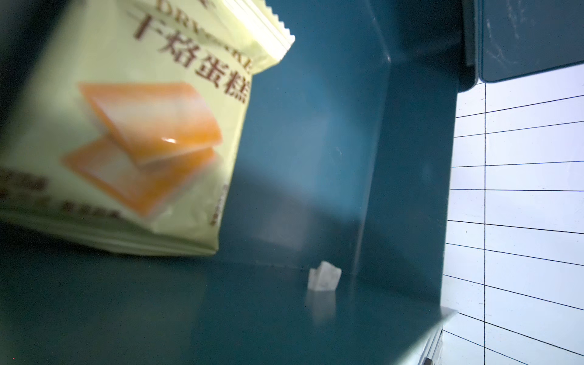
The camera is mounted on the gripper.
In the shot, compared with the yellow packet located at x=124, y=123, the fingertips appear lower.
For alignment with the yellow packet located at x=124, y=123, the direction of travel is left.
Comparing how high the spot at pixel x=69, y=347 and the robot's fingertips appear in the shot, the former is lower.
